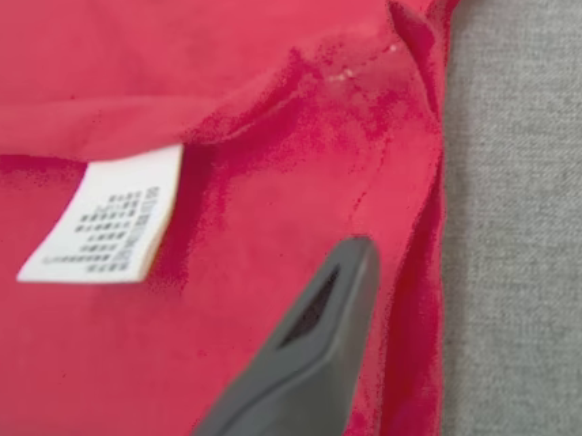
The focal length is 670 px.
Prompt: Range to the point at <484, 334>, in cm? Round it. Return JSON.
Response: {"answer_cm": 13}

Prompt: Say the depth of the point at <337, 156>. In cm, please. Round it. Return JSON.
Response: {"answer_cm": 16}

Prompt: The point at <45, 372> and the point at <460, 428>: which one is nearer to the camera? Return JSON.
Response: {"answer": "point at <460, 428>"}

